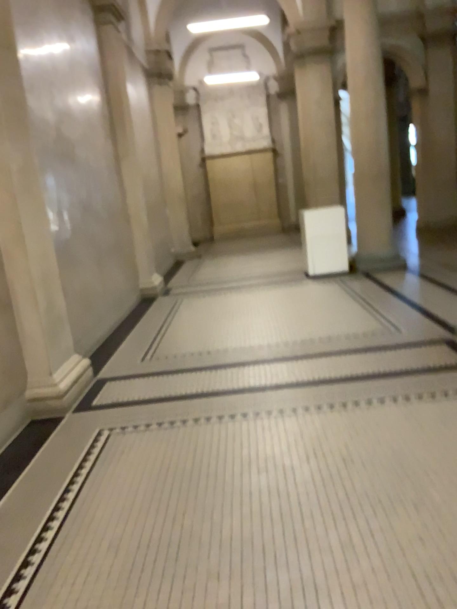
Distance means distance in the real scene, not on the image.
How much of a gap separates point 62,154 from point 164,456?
10.6ft

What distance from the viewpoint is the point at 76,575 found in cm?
207

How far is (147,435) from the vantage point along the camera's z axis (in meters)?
3.24

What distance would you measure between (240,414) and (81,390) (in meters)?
1.50

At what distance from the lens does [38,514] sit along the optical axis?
2502mm

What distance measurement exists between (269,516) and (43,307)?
7.59 ft

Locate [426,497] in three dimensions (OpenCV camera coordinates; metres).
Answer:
(0.87, 0.86, 2.29)

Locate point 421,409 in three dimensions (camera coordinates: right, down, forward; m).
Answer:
(1.17, 0.65, 3.15)

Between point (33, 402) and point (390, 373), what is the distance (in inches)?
101

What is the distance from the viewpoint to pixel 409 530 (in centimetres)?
209

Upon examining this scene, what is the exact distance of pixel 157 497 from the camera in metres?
2.55

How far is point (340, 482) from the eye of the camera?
247cm

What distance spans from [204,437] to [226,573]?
1168 mm

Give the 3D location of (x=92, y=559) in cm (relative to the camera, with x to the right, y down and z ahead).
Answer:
(-57, 107, 215)

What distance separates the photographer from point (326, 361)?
4.19 metres

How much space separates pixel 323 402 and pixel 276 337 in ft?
5.17

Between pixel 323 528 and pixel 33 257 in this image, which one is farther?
pixel 33 257

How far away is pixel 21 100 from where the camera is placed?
143 inches

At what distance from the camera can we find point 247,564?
2020 mm
